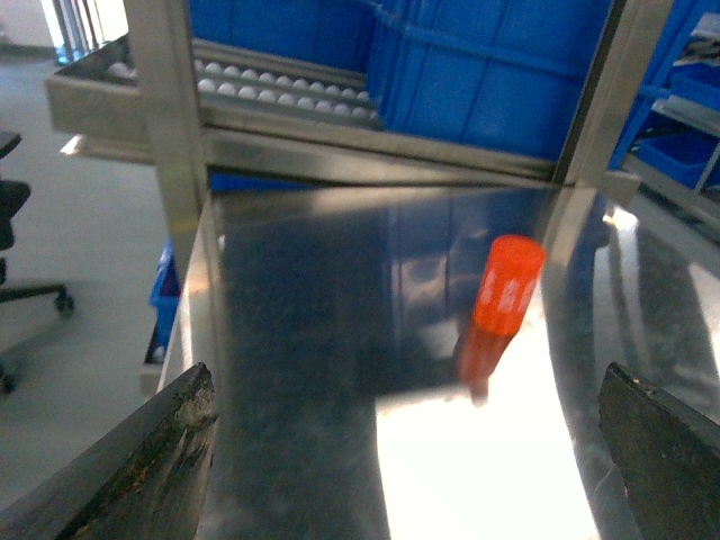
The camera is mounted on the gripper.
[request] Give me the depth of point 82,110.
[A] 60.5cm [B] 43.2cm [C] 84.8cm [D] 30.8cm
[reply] [A] 60.5cm
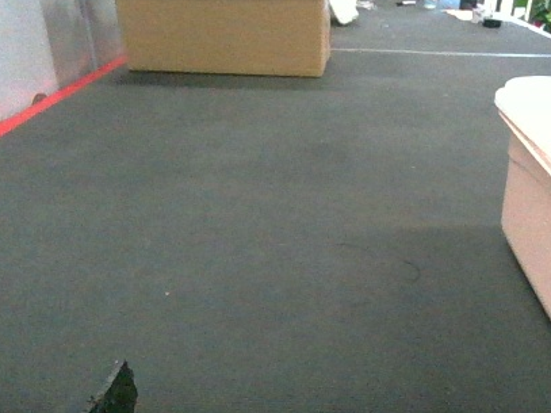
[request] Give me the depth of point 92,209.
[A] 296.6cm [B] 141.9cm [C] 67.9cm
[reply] [C] 67.9cm
